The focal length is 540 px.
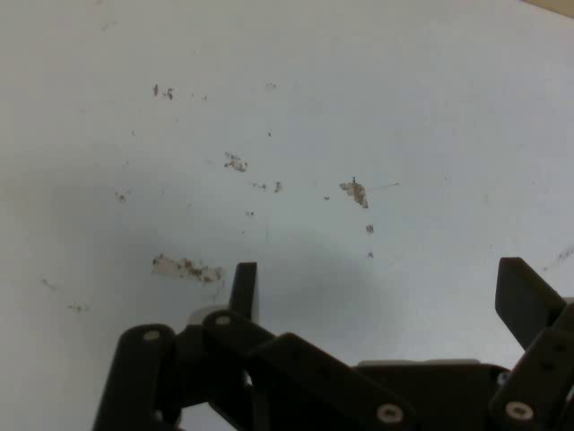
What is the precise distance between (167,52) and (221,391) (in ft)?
0.83

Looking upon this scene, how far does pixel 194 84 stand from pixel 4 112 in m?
0.12

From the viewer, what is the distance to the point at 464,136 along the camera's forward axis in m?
0.32

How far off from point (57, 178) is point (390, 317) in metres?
0.21

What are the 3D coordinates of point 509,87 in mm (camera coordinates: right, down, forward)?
(130, -75, 320)

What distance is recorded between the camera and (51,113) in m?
0.33

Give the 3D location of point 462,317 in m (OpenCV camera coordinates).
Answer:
(0.094, 0.055, 0.294)

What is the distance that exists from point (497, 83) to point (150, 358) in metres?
0.28

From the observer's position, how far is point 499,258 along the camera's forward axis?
299 mm

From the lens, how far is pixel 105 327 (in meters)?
0.30

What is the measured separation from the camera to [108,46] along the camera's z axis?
338 millimetres

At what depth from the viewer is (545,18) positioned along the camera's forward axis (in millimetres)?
328

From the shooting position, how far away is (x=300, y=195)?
1.026 feet

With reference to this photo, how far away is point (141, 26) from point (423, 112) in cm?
18.1

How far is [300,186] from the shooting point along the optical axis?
314mm

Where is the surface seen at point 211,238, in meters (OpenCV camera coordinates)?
(-0.044, 0.014, 0.310)

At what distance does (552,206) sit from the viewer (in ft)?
1.00

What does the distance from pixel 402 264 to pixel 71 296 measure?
18.6 cm
